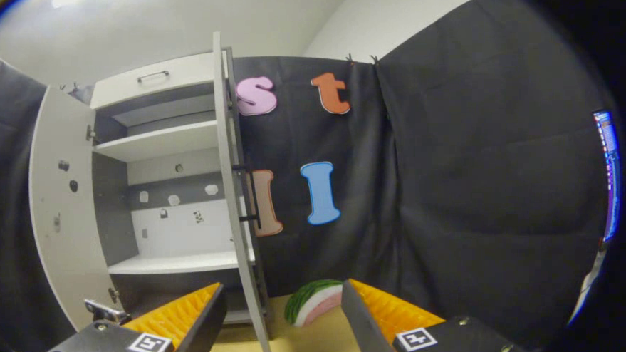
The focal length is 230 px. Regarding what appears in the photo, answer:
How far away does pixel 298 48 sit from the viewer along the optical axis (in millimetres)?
2647

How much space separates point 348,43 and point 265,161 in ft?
5.179

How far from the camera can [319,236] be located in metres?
1.028

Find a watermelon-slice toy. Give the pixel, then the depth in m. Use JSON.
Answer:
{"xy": [313, 301], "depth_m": 0.700}

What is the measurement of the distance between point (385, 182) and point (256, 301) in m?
0.988

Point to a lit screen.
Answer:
(612,174)

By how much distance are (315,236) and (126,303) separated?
87.2 cm

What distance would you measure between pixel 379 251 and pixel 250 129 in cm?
94.8

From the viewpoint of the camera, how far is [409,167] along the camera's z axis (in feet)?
3.697

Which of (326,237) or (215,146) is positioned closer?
(215,146)

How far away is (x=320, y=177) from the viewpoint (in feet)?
3.487

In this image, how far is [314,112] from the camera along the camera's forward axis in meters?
1.103

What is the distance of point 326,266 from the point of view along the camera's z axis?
1.022 m

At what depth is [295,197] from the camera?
101.2 centimetres

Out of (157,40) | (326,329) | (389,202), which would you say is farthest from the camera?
(157,40)

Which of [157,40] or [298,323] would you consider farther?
[157,40]

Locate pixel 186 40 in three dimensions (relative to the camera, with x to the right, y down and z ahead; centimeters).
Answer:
(-131.1, -176.1, 183.0)

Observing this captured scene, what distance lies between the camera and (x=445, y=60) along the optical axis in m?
0.846

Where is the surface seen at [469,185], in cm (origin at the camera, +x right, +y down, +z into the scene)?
(67.6, 3.1, 81.1)
